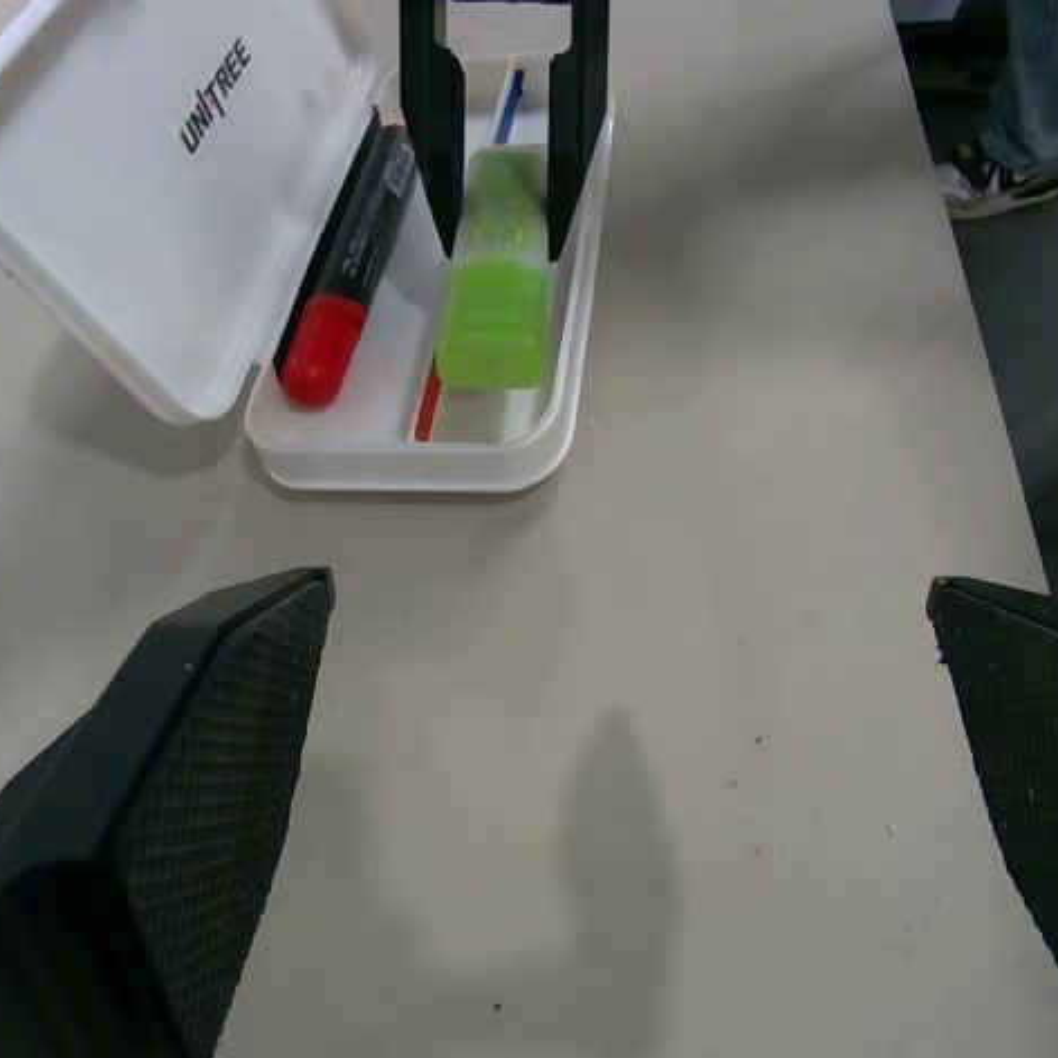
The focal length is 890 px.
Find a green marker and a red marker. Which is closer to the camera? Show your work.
Green marker: at (498, 301), depth ≈ 20.5 cm
Red marker: at (335, 314), depth ≈ 22.8 cm
Comparison: 20.5 < 22.8
Closer to the camera: green marker
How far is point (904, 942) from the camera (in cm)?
14.7
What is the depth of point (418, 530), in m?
0.217
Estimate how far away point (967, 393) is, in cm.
22.1
